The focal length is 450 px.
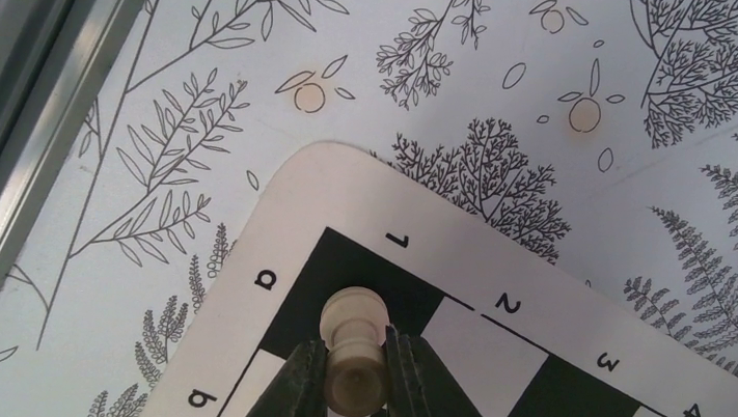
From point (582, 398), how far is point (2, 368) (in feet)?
0.521

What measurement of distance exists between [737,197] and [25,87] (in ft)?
0.620

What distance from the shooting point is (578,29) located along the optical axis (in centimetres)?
11.4

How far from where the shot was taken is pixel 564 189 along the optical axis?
0.399ft

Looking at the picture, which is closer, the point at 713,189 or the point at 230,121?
the point at 230,121

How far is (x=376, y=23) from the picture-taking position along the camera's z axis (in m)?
0.107

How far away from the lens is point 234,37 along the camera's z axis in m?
0.103

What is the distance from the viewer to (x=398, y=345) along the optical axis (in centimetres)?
8.8

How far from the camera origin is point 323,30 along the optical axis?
10.5cm

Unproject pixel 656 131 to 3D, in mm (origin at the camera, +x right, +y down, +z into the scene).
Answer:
(78, -21, 123)

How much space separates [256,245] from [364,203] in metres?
0.029

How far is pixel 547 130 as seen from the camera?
118mm

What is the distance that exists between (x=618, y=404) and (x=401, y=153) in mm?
102

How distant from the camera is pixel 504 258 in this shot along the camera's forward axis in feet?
0.399

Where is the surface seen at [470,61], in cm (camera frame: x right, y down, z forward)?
(2.5, -3.7, 11.2)

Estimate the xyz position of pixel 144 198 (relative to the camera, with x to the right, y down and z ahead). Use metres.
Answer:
(-0.055, -0.002, 0.106)

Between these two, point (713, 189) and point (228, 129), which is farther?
point (713, 189)

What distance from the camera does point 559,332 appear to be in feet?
0.422

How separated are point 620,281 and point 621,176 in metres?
0.030

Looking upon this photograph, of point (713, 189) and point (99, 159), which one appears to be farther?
point (713, 189)

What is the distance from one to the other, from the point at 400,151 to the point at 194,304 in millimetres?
65
